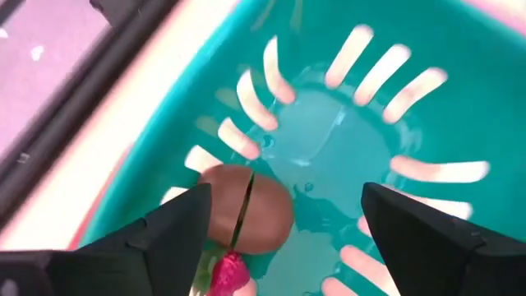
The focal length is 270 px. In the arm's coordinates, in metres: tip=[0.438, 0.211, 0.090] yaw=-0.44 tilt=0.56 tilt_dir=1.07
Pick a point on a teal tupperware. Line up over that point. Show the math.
Teal tupperware: at (436, 146)
Going straight down, the gripper lands at: (279, 200)
Offset right in the picture ≈ 0.108 m
Offset up in the picture ≈ 0.035 m
Picture right, in the arm's axes = (cos(yaw), sin(yaw)) = (cos(-0.44), sin(-0.44)) = (0.905, -0.426)
Picture up, in the arm's axes = (-sin(yaw), cos(yaw)) = (0.426, 0.905)
Move = offset right × picture right + offset up × picture up = 0.108 × (0.905, -0.426) + 0.035 × (0.426, 0.905) = (0.113, -0.014) m
New position = tip + move = (0.438, 0.211) + (0.113, -0.014) = (0.551, 0.197) m
Distance to move = √(0.113² + (-0.014)²) = 0.114 m
Lined up already (within 0.02 m)? 0.114 ≥ 0.02, so no
